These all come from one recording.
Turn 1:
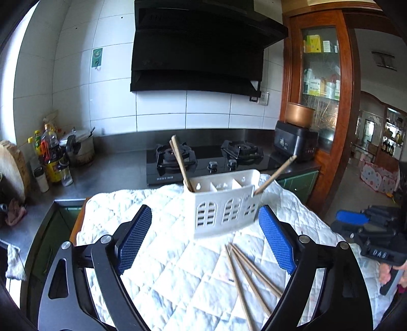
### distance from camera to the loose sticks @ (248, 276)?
about 25.8cm

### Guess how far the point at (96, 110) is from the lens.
about 78.1cm

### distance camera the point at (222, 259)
about 30.1cm

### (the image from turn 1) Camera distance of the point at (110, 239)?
about 6.7cm

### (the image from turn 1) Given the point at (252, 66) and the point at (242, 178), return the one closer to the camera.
the point at (242, 178)

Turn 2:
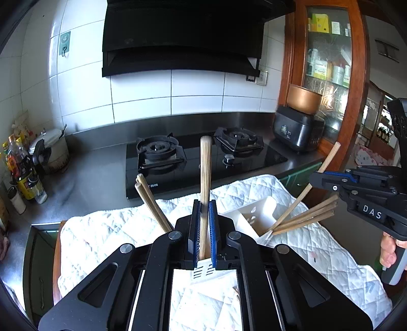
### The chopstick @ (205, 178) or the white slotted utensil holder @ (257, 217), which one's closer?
the chopstick

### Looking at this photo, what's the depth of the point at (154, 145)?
about 68.2cm

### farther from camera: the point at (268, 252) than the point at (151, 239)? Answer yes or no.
no

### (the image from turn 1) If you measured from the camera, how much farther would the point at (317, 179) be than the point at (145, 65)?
about 25.5cm

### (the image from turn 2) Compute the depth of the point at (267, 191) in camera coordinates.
about 48.6cm

